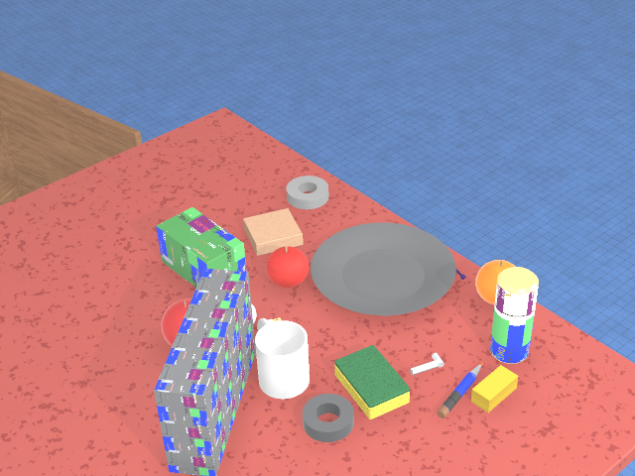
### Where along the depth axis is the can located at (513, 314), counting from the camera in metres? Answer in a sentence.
By my estimate, the can located at (513, 314) is 1.30 m from the camera.

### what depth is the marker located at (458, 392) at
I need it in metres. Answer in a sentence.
The marker located at (458, 392) sits 1.31 m from the camera.

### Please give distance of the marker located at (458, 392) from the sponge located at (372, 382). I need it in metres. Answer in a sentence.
Between the marker located at (458, 392) and the sponge located at (372, 382), the distance is 0.11 m.

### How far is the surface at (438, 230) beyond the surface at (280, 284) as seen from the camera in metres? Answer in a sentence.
From the camera, the surface at (438, 230) is more distant than the surface at (280, 284) by 1.41 m.

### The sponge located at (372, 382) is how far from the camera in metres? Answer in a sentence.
The scene depth at the sponge located at (372, 382) is 1.31 m.

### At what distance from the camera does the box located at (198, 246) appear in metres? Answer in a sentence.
The box located at (198, 246) lies at roughly 1.47 m from the camera.

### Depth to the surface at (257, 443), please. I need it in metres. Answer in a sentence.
The z-distance from the camera to the surface at (257, 443) is 1.27 m.

